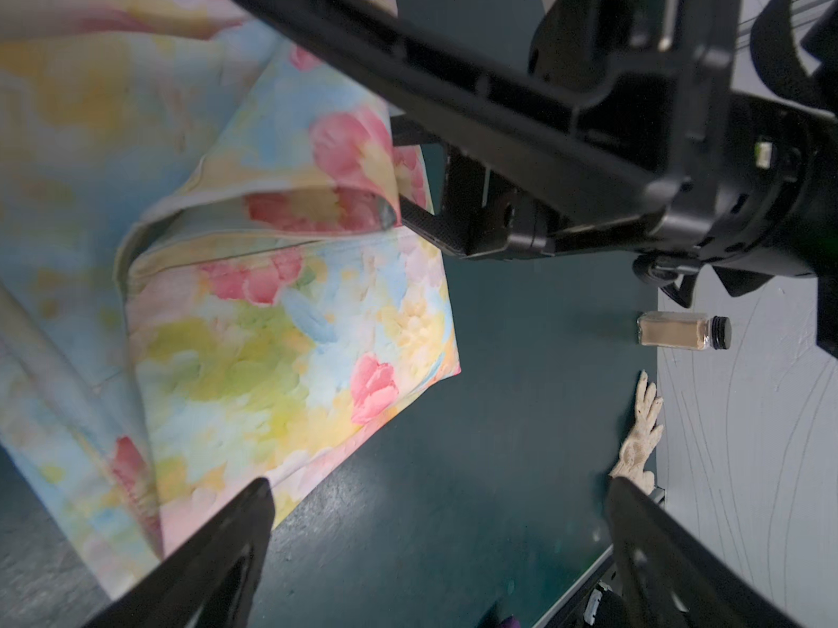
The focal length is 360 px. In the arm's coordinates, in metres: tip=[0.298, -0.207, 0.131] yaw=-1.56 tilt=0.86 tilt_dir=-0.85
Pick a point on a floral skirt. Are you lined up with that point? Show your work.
Floral skirt: at (266, 333)
Going straight down, the gripper lands at: (300, 427)
Error right in the image ≈ -0.016 m
Error up in the image ≈ 0.041 m
Image right, in the arm's axes = (cos(yaw), sin(yaw)) = (cos(-1.56), sin(-1.56)) = (0.011, -1.000)
Image up, in the arm's axes = (-sin(yaw), cos(yaw)) = (1.000, 0.011)
Move = error right × image right + error up × image up = -0.016 × (0.011, -1.000) + 0.041 × (1.000, 0.011) = (0.041, 0.016) m
Goal = tip + move = (0.298, -0.207) + (0.041, 0.016) = (0.339, -0.191) m
Length of the move = √(0.041² + 0.016²) = 0.044 m
Lined up (within 0.02 m)? 0.044 ≥ 0.02, so no
